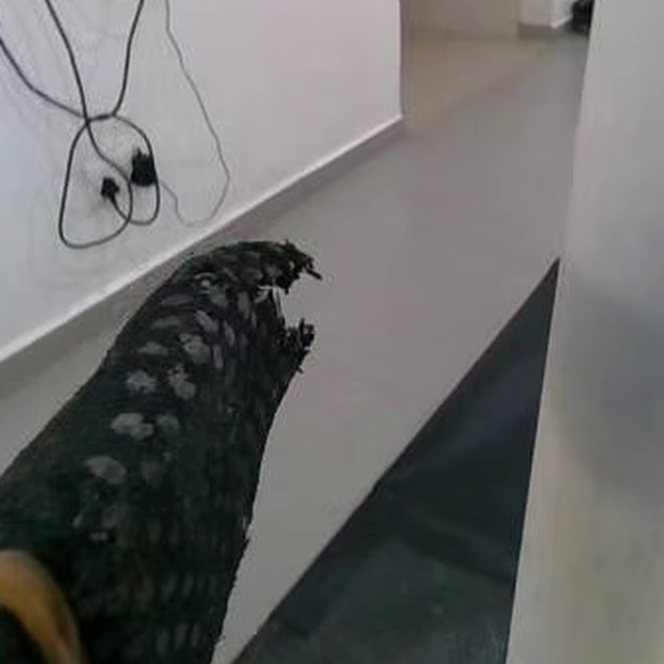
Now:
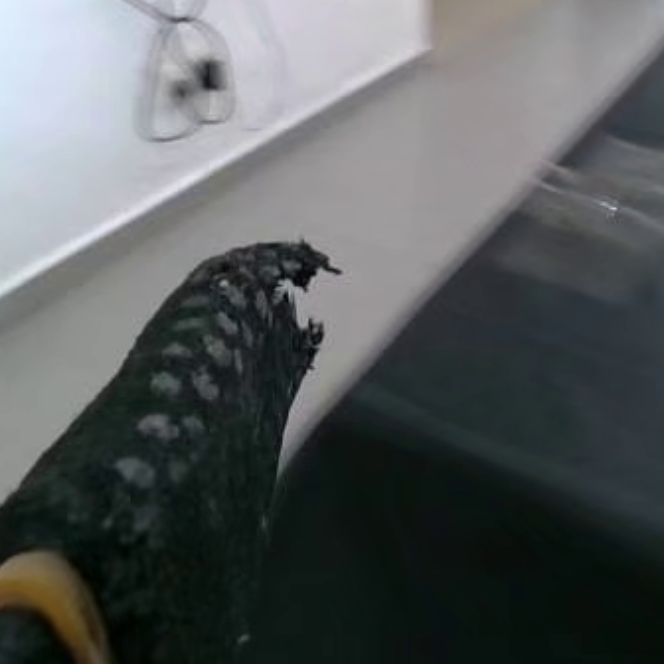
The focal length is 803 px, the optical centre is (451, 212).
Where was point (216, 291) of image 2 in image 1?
on the gripper
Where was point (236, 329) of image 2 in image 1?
on the gripper
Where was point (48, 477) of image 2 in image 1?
on the gripper
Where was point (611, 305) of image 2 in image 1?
out of view
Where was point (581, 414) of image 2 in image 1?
out of view
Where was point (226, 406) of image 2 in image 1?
on the gripper
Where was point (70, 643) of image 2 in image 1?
on the gripper
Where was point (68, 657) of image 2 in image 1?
on the gripper
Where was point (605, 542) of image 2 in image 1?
out of view
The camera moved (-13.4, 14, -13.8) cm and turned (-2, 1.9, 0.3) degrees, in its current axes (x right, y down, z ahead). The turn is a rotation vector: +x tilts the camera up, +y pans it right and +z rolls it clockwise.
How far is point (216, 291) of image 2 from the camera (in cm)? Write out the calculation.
Same point in image 1: it moves with the camera, so can't triangulate
Estimated depth ≈ 8.2 cm
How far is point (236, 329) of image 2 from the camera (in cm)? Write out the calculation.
Same point in image 1: it moves with the camera, so can't triangulate
Estimated depth ≈ 7.7 cm
